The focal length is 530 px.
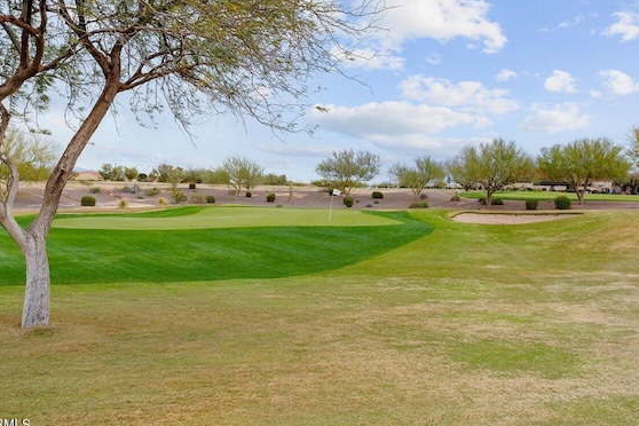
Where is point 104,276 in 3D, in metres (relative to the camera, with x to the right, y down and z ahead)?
(-6.67, 1.97, 16.49)

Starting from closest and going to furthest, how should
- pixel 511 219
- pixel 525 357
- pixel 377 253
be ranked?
pixel 525 357
pixel 377 253
pixel 511 219

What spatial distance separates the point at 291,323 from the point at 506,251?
1883cm

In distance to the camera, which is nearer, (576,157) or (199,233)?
(199,233)

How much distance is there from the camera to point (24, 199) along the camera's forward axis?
5699 centimetres

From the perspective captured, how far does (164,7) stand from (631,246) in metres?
25.1

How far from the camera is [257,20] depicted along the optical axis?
6.56m

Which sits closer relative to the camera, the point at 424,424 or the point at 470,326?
the point at 424,424

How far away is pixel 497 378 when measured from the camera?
628cm

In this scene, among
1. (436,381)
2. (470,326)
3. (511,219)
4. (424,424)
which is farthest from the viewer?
(511,219)

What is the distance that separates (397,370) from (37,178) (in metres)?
49.6

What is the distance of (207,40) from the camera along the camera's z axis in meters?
6.59

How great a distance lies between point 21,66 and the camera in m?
8.12

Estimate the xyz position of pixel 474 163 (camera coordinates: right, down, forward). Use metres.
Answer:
(17.32, -5.57, 59.43)

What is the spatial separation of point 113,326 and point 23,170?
42.8 metres

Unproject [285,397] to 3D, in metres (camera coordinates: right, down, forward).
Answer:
(-0.34, 1.88, 5.44)

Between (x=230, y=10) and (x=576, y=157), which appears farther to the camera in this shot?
(x=576, y=157)

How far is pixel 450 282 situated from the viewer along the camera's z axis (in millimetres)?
16285

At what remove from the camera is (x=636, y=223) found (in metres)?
28.8

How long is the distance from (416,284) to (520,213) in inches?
1107

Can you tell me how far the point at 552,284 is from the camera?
15.9 m

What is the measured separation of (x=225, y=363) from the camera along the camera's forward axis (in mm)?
6757

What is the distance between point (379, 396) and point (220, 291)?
363 inches
